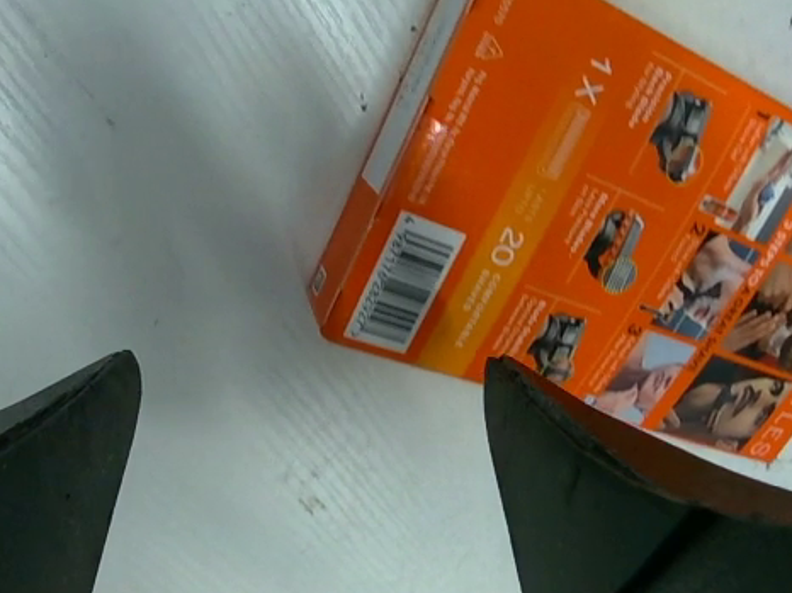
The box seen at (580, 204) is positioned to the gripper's right.
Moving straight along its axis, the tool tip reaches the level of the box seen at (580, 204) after 0.04 meters.
